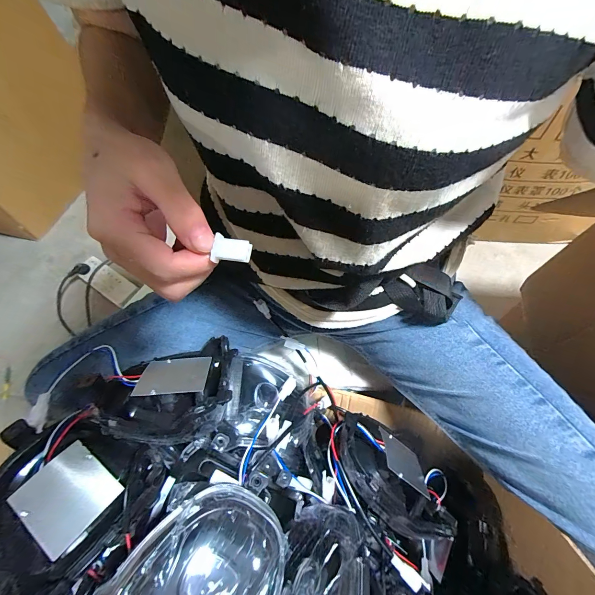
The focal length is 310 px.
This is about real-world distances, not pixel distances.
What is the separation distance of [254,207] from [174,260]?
101 mm

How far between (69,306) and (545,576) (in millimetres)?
1163

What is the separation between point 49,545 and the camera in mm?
245

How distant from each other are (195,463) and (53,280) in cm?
93.1

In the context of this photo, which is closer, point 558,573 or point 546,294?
point 558,573

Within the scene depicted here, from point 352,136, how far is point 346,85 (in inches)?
0.84

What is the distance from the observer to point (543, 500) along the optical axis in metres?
0.279

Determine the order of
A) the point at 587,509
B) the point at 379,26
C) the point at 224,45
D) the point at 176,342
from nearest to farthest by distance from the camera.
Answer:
1. the point at 379,26
2. the point at 224,45
3. the point at 587,509
4. the point at 176,342

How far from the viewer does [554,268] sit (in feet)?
1.427

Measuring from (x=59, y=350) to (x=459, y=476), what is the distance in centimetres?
51.4

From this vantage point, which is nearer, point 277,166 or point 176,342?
point 277,166

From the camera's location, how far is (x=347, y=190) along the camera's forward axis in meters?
0.178

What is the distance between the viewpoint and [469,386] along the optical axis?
334mm

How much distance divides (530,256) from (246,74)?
38.16 inches

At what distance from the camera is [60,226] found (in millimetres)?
1075

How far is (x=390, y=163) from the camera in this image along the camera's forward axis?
0.155 meters

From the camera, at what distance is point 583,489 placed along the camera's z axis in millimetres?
263

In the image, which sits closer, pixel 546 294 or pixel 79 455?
pixel 79 455

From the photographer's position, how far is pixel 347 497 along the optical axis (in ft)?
1.066

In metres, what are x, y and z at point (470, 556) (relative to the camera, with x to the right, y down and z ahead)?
(0.186, 0.279, 0.329)

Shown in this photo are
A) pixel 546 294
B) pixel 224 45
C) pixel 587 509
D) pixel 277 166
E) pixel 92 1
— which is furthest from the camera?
pixel 546 294

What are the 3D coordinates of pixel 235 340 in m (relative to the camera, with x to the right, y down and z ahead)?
(-0.087, 0.061, 0.434)

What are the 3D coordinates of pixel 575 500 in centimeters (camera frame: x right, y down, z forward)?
(24.0, 17.6, 26.4)
